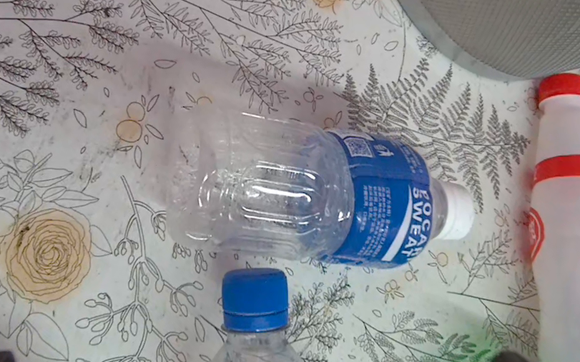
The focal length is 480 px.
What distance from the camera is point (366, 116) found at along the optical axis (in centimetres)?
30.5

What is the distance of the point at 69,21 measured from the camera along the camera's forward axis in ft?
0.752

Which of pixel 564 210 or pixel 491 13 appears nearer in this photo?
pixel 491 13

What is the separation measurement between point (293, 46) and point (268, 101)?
0.037 m

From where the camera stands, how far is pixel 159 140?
0.812 ft

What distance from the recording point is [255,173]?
214 millimetres

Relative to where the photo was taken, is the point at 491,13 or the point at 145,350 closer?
the point at 145,350

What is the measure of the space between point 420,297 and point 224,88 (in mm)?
170

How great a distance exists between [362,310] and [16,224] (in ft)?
0.626

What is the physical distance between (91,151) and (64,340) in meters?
0.081

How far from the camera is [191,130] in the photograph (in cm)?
25.5

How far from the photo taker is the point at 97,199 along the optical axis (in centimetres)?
23.3

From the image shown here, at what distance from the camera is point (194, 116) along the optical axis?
256 millimetres

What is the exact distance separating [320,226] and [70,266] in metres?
0.118

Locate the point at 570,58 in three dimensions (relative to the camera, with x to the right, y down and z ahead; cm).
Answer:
(17.1, -7.2, 29.9)

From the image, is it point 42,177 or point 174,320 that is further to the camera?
point 174,320

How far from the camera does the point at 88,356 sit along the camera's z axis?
230 mm

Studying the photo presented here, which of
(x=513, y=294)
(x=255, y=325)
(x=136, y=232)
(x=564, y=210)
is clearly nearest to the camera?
(x=255, y=325)

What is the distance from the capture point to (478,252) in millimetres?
337

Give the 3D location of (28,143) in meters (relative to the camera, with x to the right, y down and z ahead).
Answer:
(-0.125, -0.017, 0.220)

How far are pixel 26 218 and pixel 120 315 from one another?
6.1cm

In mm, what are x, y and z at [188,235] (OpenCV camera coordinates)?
(-52, 24, 242)

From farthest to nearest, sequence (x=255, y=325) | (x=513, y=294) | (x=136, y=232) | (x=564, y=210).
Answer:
1. (x=513, y=294)
2. (x=564, y=210)
3. (x=136, y=232)
4. (x=255, y=325)
